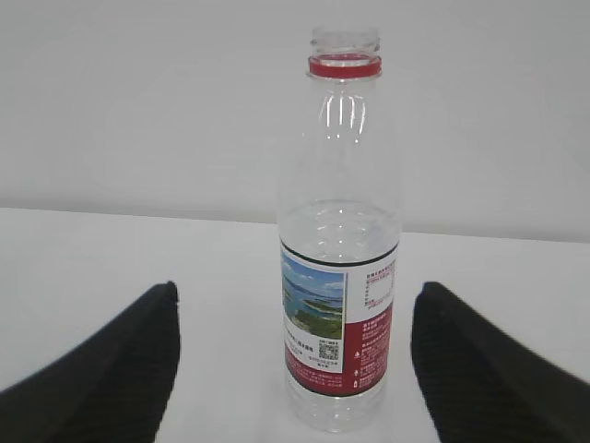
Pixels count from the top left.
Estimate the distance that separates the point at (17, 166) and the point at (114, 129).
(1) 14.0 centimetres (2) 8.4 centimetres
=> 1
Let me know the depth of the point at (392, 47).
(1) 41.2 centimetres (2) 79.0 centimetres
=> 1
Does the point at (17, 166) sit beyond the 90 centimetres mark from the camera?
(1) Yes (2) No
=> 2
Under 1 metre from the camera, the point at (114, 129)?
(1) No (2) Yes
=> 2
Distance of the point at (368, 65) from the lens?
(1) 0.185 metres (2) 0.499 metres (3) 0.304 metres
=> 1
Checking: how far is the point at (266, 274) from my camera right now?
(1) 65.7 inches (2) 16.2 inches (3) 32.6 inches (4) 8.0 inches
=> 2
